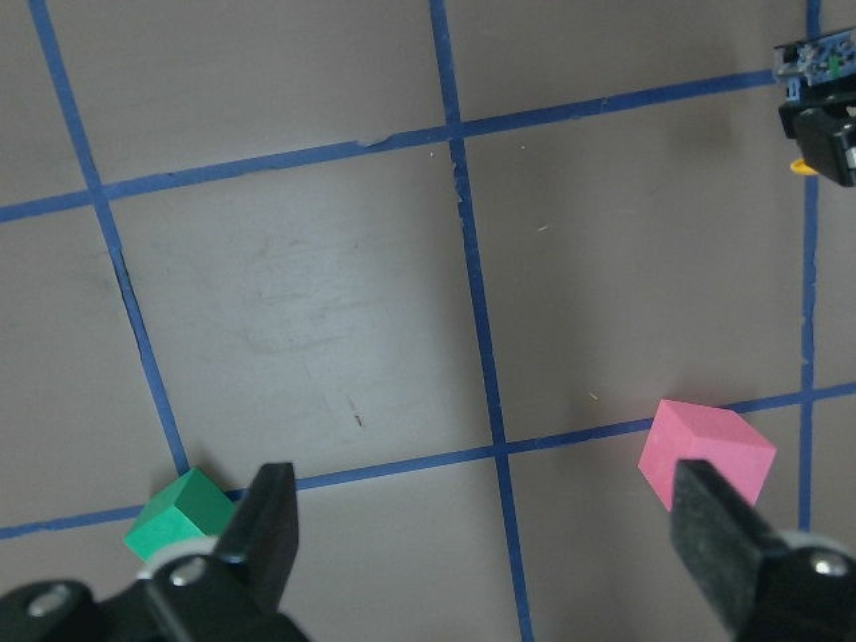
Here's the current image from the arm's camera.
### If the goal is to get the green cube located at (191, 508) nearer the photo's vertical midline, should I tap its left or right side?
left

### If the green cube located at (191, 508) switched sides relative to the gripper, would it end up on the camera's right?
yes

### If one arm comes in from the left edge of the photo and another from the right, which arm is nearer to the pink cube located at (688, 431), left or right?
right

